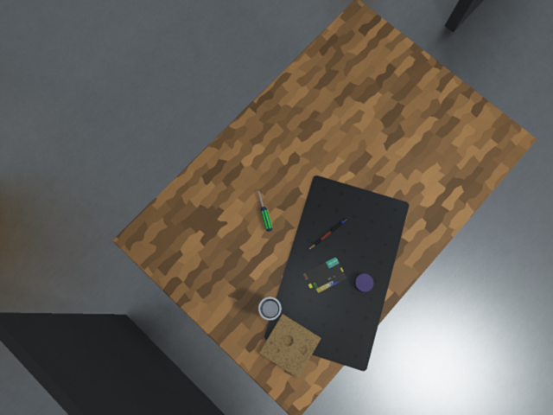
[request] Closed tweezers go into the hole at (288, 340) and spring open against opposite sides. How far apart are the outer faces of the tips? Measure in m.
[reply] 0.024 m.
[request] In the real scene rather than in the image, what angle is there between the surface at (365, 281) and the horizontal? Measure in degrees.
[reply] 0°.
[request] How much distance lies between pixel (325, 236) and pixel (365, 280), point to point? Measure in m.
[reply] 0.135 m.
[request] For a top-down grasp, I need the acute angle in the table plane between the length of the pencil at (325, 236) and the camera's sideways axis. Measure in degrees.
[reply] 39°.
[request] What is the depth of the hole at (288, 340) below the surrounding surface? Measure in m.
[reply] 0.007 m.
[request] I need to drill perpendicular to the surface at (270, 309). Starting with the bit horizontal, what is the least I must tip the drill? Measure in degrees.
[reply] 90°.
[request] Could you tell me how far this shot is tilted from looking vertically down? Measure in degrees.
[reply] 13°.
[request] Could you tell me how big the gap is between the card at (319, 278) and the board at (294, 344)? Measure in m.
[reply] 0.074 m.
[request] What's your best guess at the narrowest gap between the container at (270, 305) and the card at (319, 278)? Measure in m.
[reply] 0.081 m.
